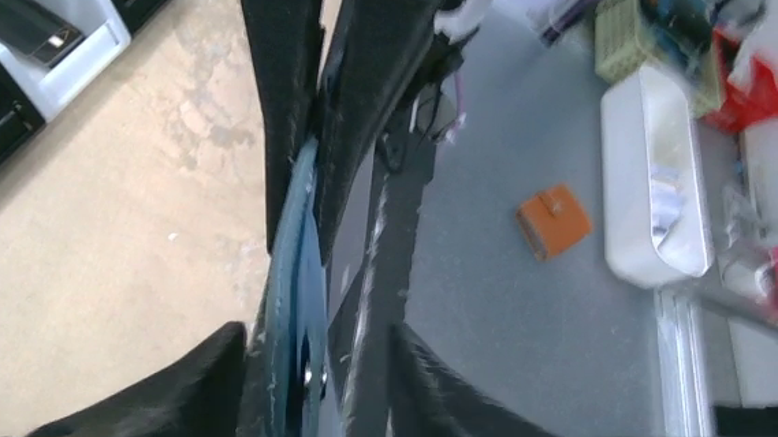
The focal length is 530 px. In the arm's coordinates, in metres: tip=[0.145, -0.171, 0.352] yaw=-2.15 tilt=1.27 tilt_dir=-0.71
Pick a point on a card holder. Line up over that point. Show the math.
Card holder: pixel (293, 366)
Where the gripper would land: (179, 430)
Offset right in the picture ≈ -0.015 m, ignoring height (the point only appears right of the landing spot because of the viewpoint)
Offset up in the picture ≈ -0.015 m, ignoring height (the point only appears above the landing spot because of the viewpoint)
Picture right, in the arm's axes = (cos(yaw), sin(yaw)) = (cos(-2.15), sin(-2.15)) = (-0.547, -0.837)
Picture up, in the arm's axes = (-sin(yaw), cos(yaw)) = (0.837, -0.547)
Move = offset right × picture right + offset up × picture up = -0.015 × (-0.547, -0.837) + (-0.015) × (0.837, -0.547) = (-0.004, 0.021) m
Target = tip + move = (0.145, -0.171) + (-0.004, 0.021) = (0.141, -0.150) m
Length of the move = √((-0.004)² + 0.021²) = 0.021 m
Lined up already (within 0.02 m)? 0.021 ≥ 0.02, so no
